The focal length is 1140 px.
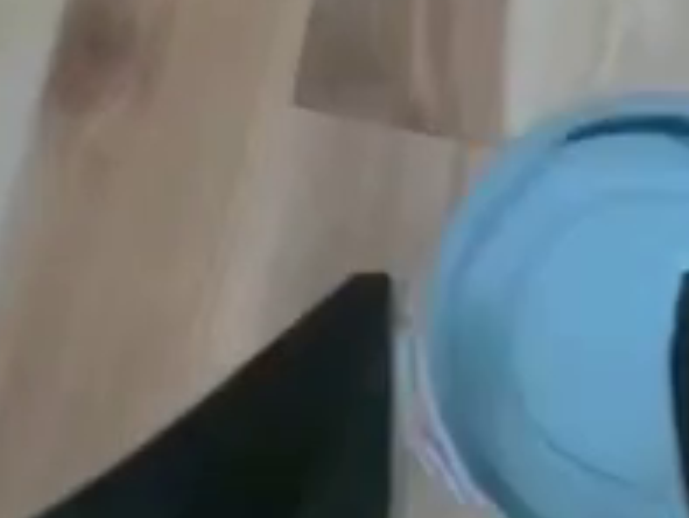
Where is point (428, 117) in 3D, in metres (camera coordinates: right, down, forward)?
(0.016, -0.027, 0.216)

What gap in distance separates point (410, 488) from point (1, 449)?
7.0cm

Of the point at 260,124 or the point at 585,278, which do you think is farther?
the point at 260,124

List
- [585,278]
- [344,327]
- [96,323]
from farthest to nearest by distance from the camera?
[96,323], [585,278], [344,327]

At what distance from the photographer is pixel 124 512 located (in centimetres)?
6.4

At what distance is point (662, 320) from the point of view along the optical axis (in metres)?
0.152

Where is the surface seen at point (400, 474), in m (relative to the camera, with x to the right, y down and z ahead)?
(0.010, 0.038, 0.206)

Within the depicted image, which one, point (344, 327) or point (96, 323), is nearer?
point (344, 327)

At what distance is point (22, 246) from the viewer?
0.205 meters

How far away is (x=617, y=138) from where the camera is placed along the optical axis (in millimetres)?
155

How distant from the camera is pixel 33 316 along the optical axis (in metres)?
0.204

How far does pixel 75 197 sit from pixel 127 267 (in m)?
0.016

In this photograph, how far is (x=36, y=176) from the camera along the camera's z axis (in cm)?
20.7

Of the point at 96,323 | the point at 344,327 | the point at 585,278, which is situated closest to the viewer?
the point at 344,327

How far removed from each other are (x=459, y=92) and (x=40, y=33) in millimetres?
79

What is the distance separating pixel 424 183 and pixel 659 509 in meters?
0.084

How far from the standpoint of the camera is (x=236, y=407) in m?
0.077

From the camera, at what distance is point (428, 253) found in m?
0.212

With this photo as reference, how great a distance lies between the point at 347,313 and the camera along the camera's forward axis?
9.4 cm

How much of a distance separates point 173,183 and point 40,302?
31 mm

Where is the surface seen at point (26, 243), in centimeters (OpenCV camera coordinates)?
(-5.6, -0.3, 20.6)
